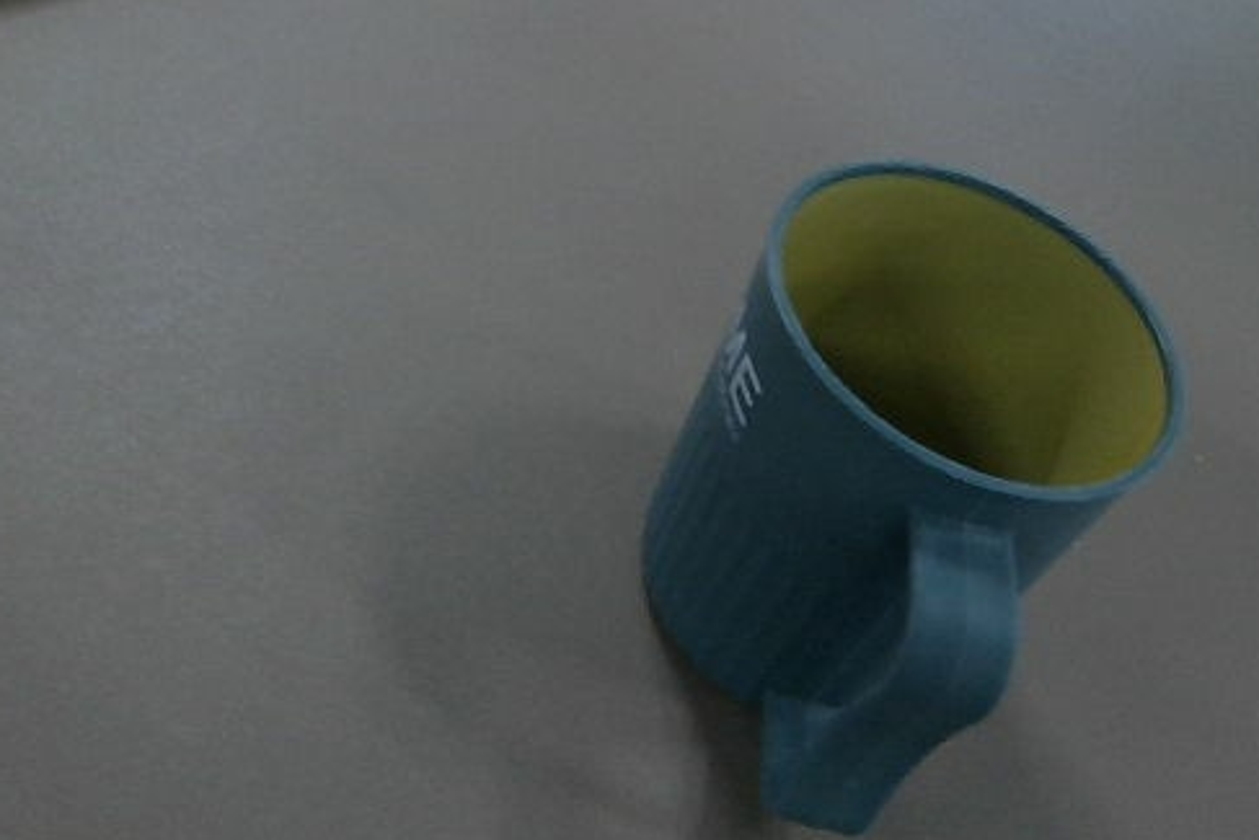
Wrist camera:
Prompt: Give me the longest visible dimension of the cup located at 942,381. Measure in millimetres. Just the number.
Response: 120

